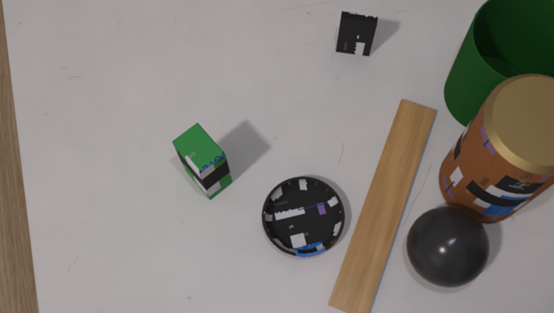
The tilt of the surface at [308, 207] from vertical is 90 degrees.
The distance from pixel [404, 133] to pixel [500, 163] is 126 mm.
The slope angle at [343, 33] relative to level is 90 degrees.
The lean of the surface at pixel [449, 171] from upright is 0 degrees.
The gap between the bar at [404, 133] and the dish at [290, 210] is 9 mm.
